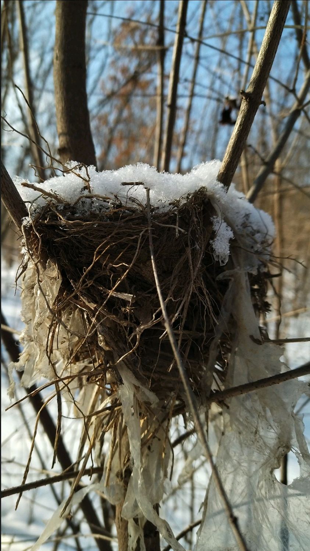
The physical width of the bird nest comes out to 11 centimeters.
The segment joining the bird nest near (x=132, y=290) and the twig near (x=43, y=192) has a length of 6 centimeters.
